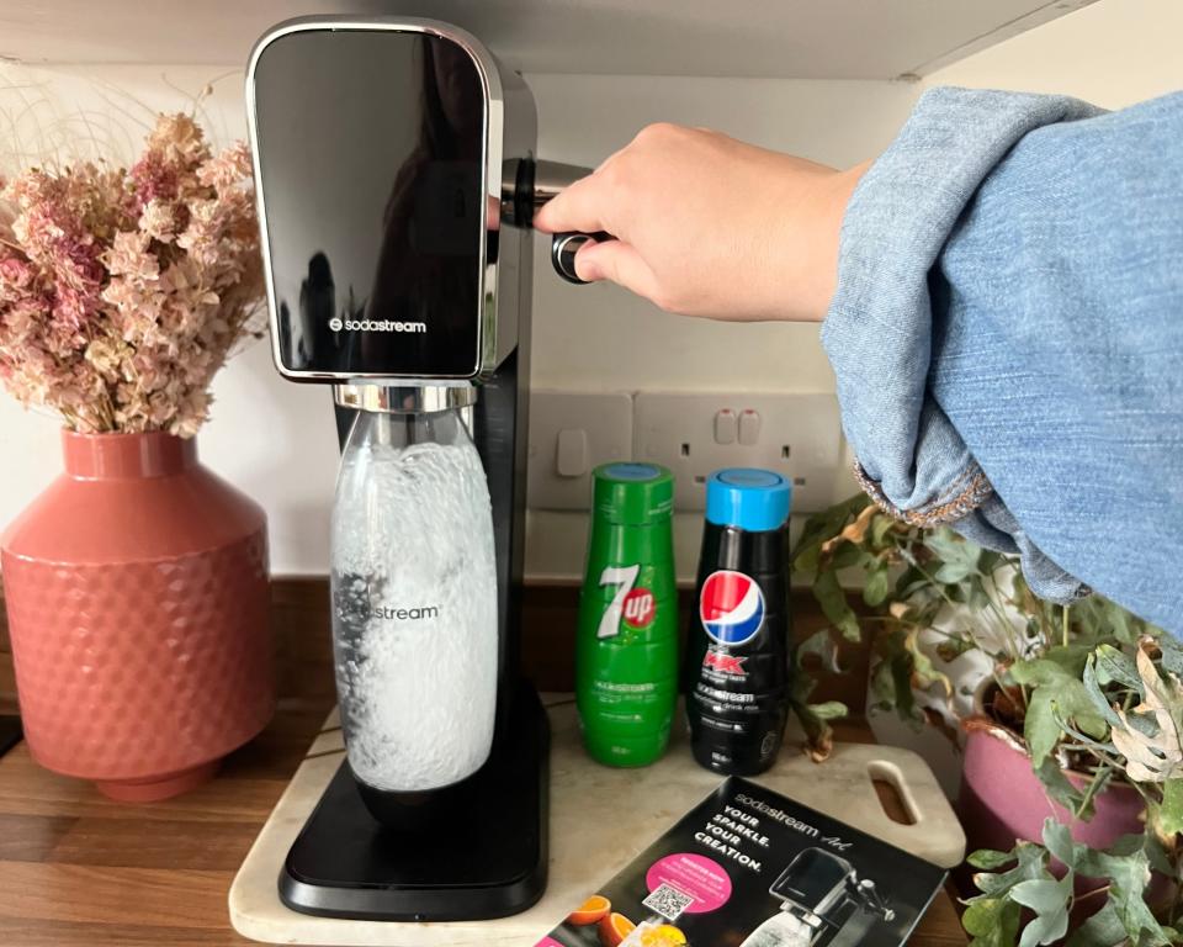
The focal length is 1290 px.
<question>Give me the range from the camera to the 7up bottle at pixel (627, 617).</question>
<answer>The depth is 0.81 metres.</answer>
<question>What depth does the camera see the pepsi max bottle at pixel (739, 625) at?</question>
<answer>About 0.80 metres.</answer>
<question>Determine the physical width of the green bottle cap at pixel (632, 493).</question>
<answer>Roughly 0.05 metres.</answer>
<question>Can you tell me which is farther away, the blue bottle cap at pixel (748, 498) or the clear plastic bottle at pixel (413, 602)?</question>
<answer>The blue bottle cap, by depth.</answer>
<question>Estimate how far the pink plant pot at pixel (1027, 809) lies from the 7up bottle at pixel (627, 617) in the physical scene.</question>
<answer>Just about 0.27 metres.</answer>
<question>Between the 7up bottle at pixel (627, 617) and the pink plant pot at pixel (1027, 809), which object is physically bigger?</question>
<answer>The 7up bottle, by longest dimension.</answer>
